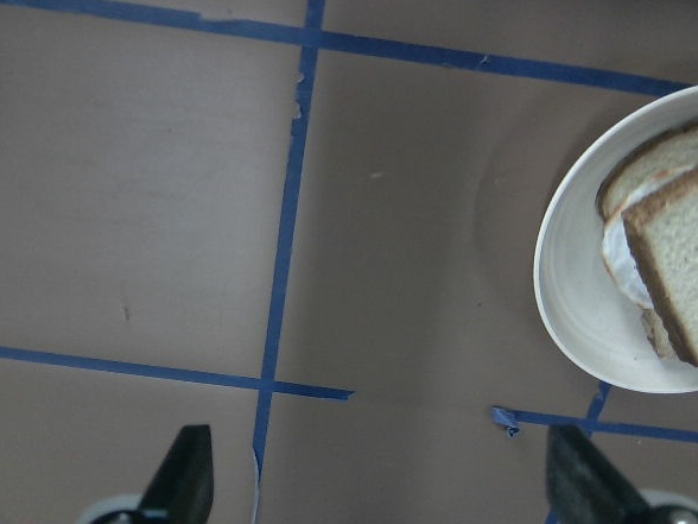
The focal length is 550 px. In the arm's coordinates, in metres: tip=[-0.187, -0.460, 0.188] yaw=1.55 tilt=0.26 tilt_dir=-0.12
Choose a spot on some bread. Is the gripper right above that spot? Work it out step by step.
Bread: at (667, 223)
Where the gripper would land: (359, 215)
Error right in the image ≈ 0.168 m
Error up in the image ≈ 0.011 m
Image right, in the arm's axes = (cos(yaw), sin(yaw)) = (cos(1.55), sin(1.55)) = (0.021, 1.000)
Image up, in the arm's axes = (-sin(yaw), cos(yaw)) = (-1.000, 0.021)
Move = error right · image right + error up · image up = 0.168 · (0.021, 1.000) + 0.011 · (-1.000, 0.021) = (-0.007, 0.168) m
New position = tip + move = (-0.187, -0.460) + (-0.007, 0.168) = (-0.194, -0.292) m
Length of the move = √((-0.007)² + 0.168²) = 0.168 m
Lined up (within 0.02 m)? 0.168 ≥ 0.02, so no
